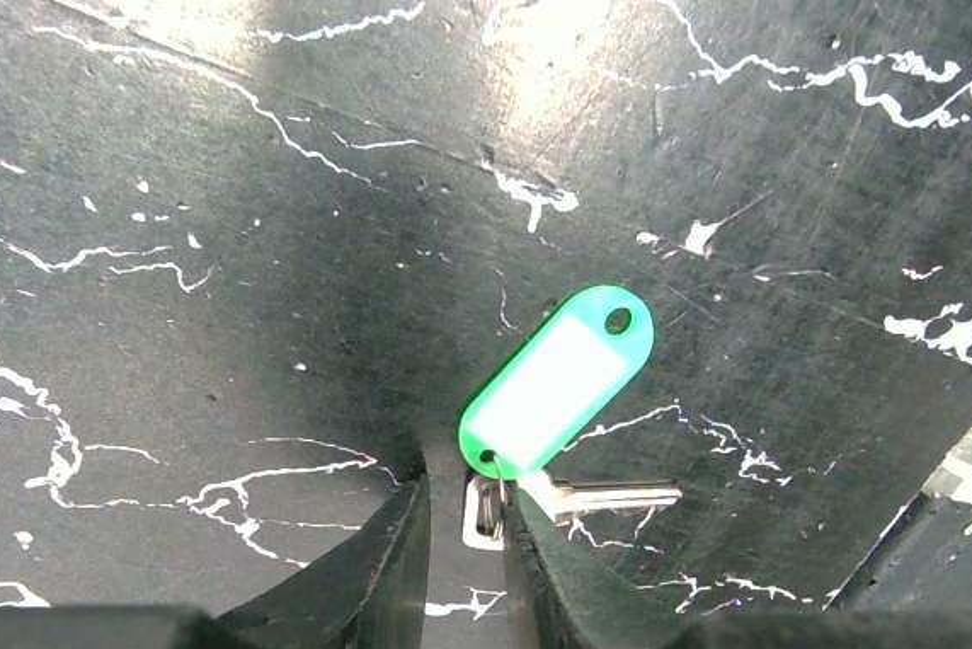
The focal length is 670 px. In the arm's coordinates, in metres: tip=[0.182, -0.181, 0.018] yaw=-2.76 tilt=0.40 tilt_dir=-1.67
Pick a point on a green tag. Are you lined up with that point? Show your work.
Green tag: at (591, 348)
Where the gripper would land: (459, 496)
Error right in the picture ≈ 0.027 m
Error up in the picture ≈ 0.035 m
Picture right, in the arm's axes = (cos(yaw), sin(yaw)) = (cos(-2.76), sin(-2.76)) = (-0.928, -0.372)
Picture up, in the arm's axes = (-sin(yaw), cos(yaw)) = (0.372, -0.928)
Move = error right * picture right + error up * picture up = 0.027 * (-0.928, -0.372) + 0.035 * (0.372, -0.928) = (-0.012, -0.043) m
Target = tip + move = (0.182, -0.181) + (-0.012, -0.043) = (0.170, -0.224) m
Distance to move = sqrt((-0.012)^2 + (-0.043)^2) = 0.045 m
Lined up (within 0.02 m)? 0.045 >= 0.02, so no
